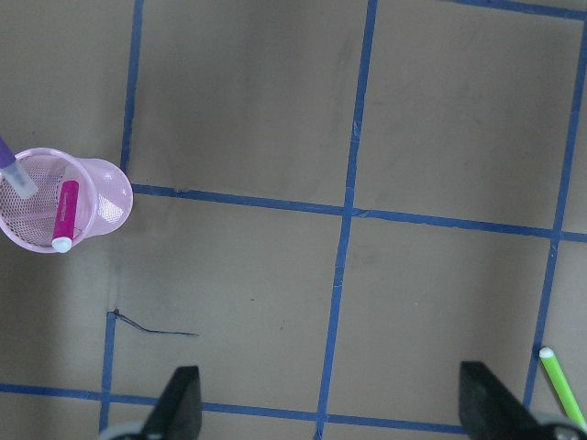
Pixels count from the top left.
From where this photo was taken, how far away is the spot at pixel (521,137)?
[A] 18.5 inches
[B] 40.3 inches
Answer: A
Which is more close to camera, the pink pen at pixel (63,214) or the spot at pixel (206,260)?
[A] the spot at pixel (206,260)
[B] the pink pen at pixel (63,214)
Answer: B
Depth to the cup at pixel (103,197), please.
[A] 31.8 inches
[B] 15.1 inches
Answer: B
For this image, determine the depth of the spot at pixel (569,192).
[A] 8.6 inches
[B] 41.2 inches
[C] 18.8 inches
Answer: C
How far is the spot at pixel (327,308) from me, looking through this camera?
[A] 11.9 inches
[B] 19.0 inches
Answer: B
how far between the cup at pixel (103,197) and the pink pen at pixel (63,214)
[A] 1.4 inches
[B] 2.7 inches
Answer: A
